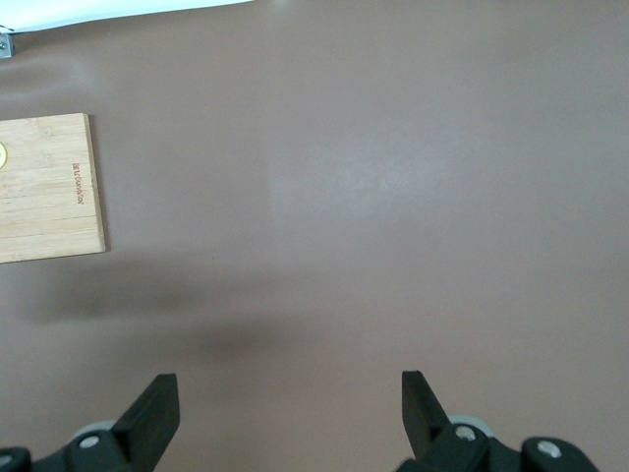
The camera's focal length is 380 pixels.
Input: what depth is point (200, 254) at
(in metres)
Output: 0.664 metres.
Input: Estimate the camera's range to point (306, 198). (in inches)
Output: 26.0 inches.
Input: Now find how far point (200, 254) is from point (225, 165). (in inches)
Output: 6.3 inches.
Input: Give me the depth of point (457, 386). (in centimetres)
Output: 67.8 centimetres.
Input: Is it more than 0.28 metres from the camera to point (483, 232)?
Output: Yep.
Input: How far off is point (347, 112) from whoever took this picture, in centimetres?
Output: 65.2 centimetres.
